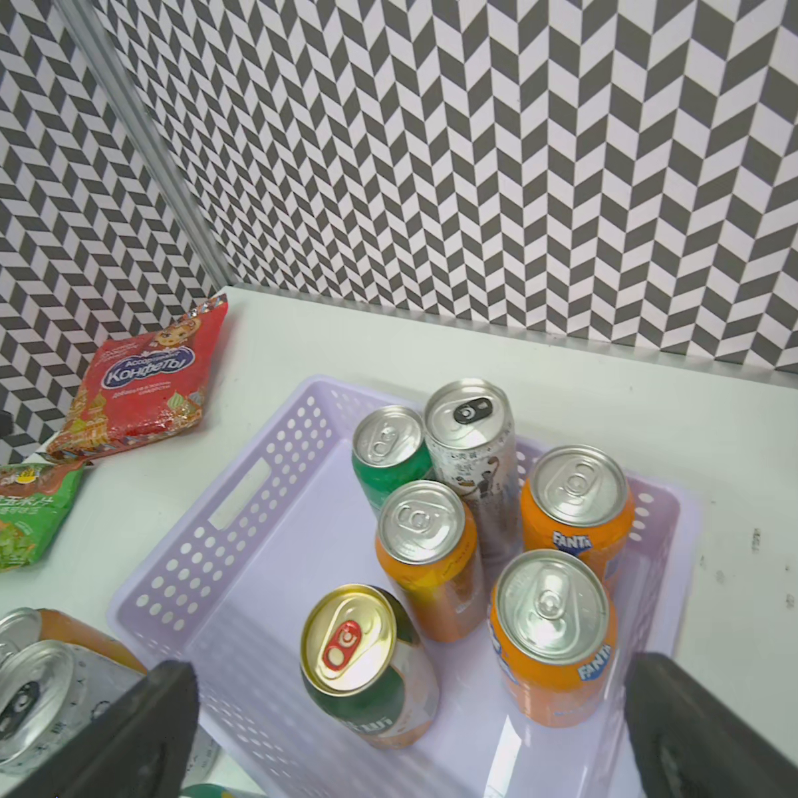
In the wrist camera view, aligning the jaws with the green-and-gold can located at column 369, row 674 takes a move of 9 mm to the left and 124 mm down.
The gap between the jaw tips and the green can located at column 391, row 453 is about 218 mm.
Laterally, the lavender basket located at column 271, row 538 lies away from the gripper tips by 110 mm to the left.
The camera sees the green-and-gold can located at column 369, row 674 at a depth of 228 mm.
The z-distance from the camera to the lavender basket located at column 271, row 538 is 425 mm.
